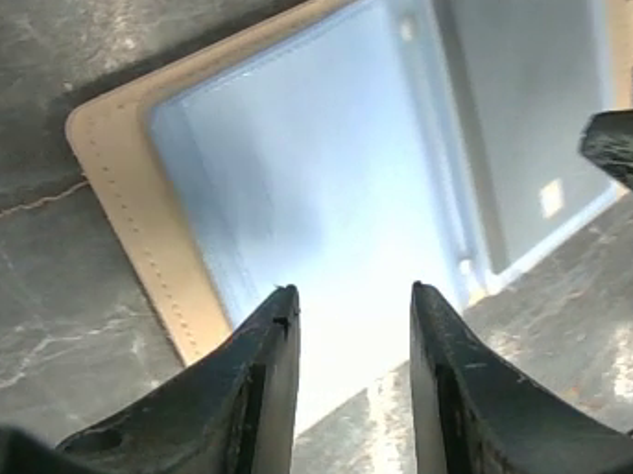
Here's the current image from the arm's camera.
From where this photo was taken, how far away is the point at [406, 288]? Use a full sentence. From where the picture was taken, the point at [406, 288] is about 0.196 metres away.
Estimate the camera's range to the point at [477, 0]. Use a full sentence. In camera coordinates, the point at [477, 0] has a depth of 0.176 metres.
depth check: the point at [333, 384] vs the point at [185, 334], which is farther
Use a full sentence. Seen from the camera, of the point at [333, 384] and the point at [185, 334] the further one is the point at [333, 384].
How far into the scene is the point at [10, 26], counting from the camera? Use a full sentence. The point at [10, 26] has a depth from the camera of 0.129 metres.
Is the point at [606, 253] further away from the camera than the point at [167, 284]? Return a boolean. true
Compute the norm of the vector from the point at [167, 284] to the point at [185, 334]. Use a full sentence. Taking depth into account, the point at [167, 284] and the point at [185, 334] are 0.014 metres apart.
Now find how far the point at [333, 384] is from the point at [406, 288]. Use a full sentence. The 3D distance between the point at [406, 288] and the point at [333, 384] comes to 0.032 metres.
